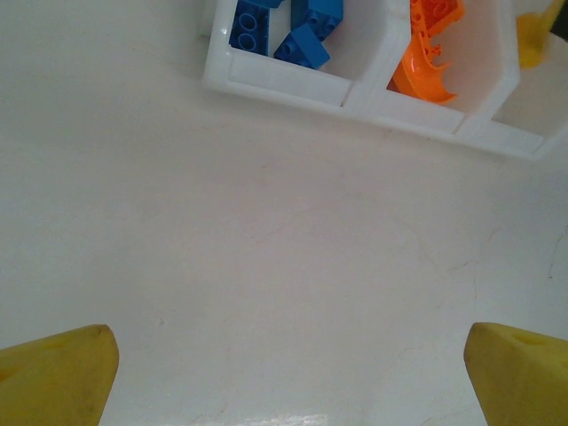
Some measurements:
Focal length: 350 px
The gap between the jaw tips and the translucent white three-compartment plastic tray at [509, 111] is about 423 mm.
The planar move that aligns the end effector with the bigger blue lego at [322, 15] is 26 mm right and 93 mm up.
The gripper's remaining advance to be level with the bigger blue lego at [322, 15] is 239 mm.
